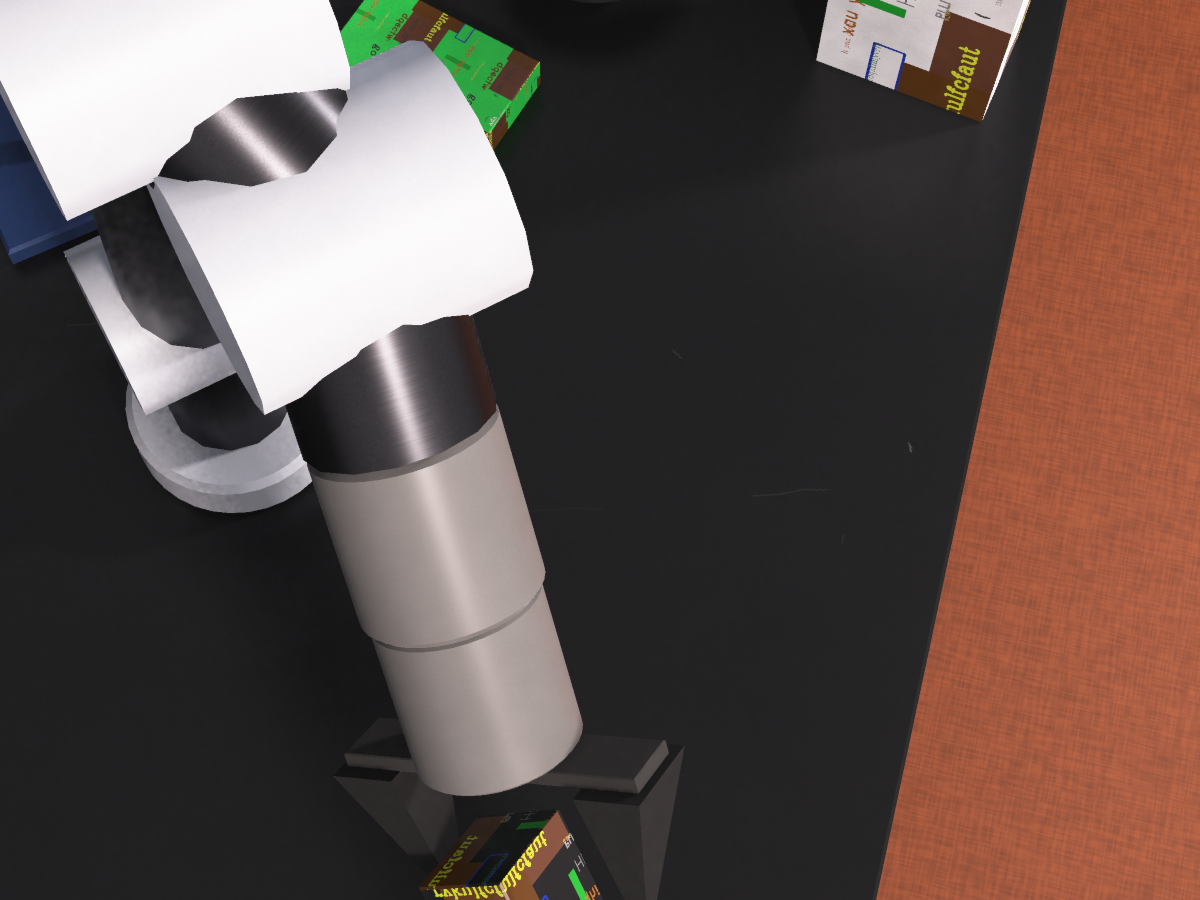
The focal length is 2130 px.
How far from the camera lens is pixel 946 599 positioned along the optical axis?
6.335ft

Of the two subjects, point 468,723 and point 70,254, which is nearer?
point 468,723

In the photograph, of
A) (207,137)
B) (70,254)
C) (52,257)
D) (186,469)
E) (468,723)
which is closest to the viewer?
(207,137)

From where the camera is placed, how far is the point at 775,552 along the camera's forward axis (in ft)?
3.710

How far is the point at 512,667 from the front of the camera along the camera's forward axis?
699 mm

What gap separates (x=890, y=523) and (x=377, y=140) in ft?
1.877

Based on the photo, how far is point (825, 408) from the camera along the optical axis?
45.78 inches

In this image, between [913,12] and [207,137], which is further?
[913,12]

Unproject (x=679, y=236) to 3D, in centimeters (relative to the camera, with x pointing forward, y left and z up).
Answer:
(120.1, -4.5, 12.0)

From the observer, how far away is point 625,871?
0.727 m

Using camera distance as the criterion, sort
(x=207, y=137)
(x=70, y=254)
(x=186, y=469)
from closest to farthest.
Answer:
(x=207, y=137), (x=70, y=254), (x=186, y=469)

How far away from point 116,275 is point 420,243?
0.309 metres

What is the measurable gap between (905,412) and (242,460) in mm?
357

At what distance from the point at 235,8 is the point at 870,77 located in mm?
699

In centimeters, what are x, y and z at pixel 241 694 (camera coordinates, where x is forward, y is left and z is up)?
(109.8, 18.4, -12.6)

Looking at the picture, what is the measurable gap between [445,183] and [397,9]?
24.75 inches

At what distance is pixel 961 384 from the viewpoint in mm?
1169

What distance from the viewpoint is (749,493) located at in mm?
1143

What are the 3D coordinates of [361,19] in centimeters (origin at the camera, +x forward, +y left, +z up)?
(122.4, 13.7, 24.7)

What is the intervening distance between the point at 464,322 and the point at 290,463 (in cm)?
46.1

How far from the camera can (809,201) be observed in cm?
121.1

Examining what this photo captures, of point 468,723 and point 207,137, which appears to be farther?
point 468,723

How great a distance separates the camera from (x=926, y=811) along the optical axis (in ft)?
6.094
